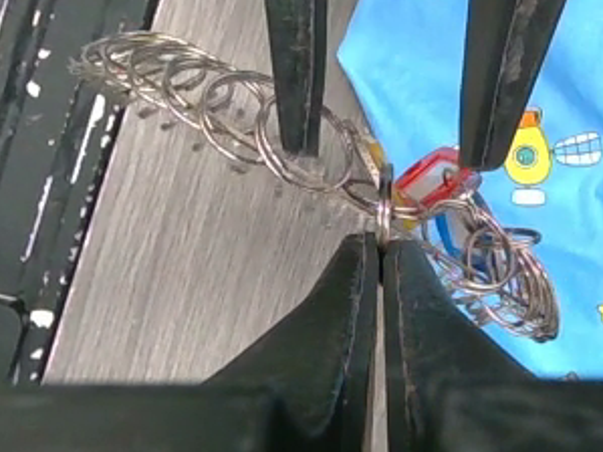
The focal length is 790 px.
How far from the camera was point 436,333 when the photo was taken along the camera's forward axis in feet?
0.32

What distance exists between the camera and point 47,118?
36.3 centimetres

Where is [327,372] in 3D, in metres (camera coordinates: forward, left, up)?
(0.086, -0.003, -0.015)

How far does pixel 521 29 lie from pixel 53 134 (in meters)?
0.29

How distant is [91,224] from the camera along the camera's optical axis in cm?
37.0

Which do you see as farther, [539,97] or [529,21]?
[539,97]

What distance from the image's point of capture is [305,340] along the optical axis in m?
0.10

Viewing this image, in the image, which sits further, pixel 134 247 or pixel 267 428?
pixel 134 247

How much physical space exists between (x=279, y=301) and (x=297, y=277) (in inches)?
0.55

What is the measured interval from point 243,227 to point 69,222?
77 mm

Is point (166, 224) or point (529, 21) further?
point (166, 224)

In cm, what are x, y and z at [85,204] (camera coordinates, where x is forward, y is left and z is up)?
(36.9, 9.6, 1.0)

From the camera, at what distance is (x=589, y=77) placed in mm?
369

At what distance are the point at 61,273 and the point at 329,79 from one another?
14.9 cm

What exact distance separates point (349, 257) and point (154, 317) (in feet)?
0.84

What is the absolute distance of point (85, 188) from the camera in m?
0.37

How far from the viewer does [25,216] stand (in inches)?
14.47

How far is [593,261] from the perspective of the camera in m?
0.35

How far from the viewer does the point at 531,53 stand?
11.6 centimetres

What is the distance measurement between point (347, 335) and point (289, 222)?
275 mm

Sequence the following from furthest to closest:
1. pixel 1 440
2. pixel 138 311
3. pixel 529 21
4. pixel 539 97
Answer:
pixel 138 311, pixel 539 97, pixel 529 21, pixel 1 440

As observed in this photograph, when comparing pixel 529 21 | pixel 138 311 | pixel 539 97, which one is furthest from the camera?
pixel 138 311

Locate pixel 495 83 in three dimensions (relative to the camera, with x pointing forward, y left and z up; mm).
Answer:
(120, -30, 22)
